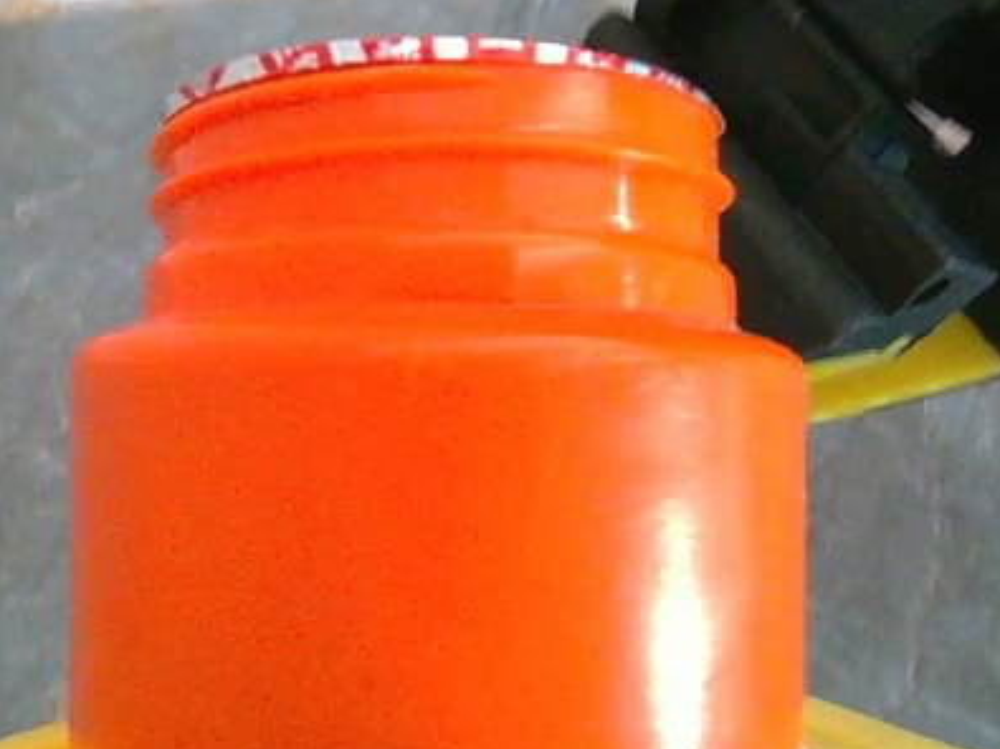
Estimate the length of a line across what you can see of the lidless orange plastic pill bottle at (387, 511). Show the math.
Physical size ≈ 4.7 cm
Edge pixels: (73, 508), (800, 516)
Size in the image = √((800 - 73)² + (516 - 508)²) = 727 px
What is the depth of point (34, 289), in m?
0.327
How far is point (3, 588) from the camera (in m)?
0.239
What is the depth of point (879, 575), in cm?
30.7
